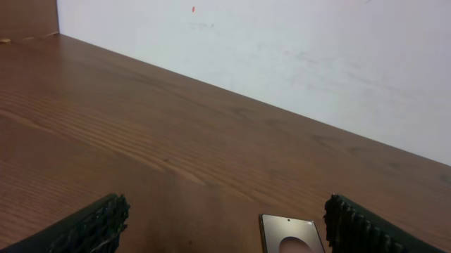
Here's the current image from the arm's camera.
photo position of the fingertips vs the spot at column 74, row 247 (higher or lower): Higher
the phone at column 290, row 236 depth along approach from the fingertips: 11.9 cm
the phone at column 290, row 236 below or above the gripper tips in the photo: Below
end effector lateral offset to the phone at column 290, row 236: Right by 7.7 cm
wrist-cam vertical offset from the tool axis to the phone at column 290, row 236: Down by 16.9 cm
